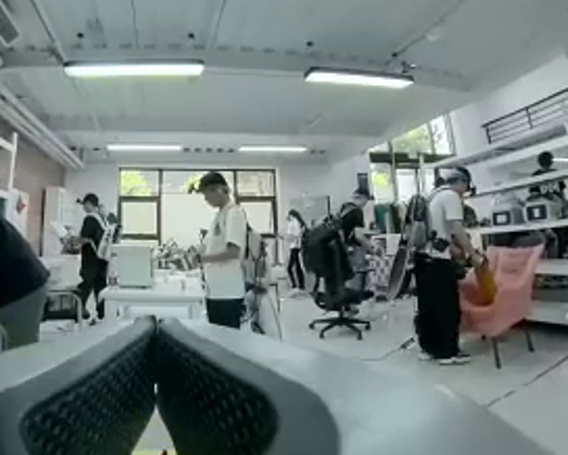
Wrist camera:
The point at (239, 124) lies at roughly 489 cm from the camera.
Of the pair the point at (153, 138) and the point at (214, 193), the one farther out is the point at (153, 138).
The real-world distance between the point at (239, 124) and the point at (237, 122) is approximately 7 cm.
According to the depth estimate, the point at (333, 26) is 276 cm from the camera.
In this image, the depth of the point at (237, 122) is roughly 482 cm.
